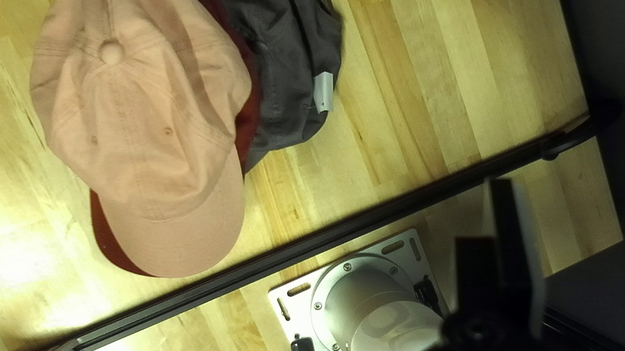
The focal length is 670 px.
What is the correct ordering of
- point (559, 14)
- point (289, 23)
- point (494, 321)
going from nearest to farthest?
point (494, 321), point (289, 23), point (559, 14)

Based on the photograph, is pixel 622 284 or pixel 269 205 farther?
pixel 622 284

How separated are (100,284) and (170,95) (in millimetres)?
246

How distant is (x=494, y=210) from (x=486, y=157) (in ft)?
2.170

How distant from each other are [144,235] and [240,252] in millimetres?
127

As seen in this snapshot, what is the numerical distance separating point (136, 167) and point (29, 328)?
237 mm

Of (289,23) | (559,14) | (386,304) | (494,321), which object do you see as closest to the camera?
(494,321)

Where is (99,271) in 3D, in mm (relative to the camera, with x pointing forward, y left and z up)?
(703, 210, -98)

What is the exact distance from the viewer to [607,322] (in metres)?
0.913

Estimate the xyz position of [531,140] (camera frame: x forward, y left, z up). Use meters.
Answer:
(0.769, -0.260, 0.043)

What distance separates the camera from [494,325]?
0.098 metres

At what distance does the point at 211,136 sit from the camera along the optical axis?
0.571m

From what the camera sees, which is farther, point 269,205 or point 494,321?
point 269,205

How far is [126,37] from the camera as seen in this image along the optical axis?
553 mm

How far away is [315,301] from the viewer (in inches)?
29.16

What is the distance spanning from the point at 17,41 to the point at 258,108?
233 mm

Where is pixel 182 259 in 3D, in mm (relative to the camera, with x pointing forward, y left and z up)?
(635, 118, -79)

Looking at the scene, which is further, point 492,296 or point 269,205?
point 269,205

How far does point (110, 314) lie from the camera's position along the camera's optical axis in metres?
0.708

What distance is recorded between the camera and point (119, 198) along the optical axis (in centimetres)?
59.1

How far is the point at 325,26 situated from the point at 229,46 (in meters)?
0.128

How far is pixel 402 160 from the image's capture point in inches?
29.33

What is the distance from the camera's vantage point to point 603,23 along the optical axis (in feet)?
2.317
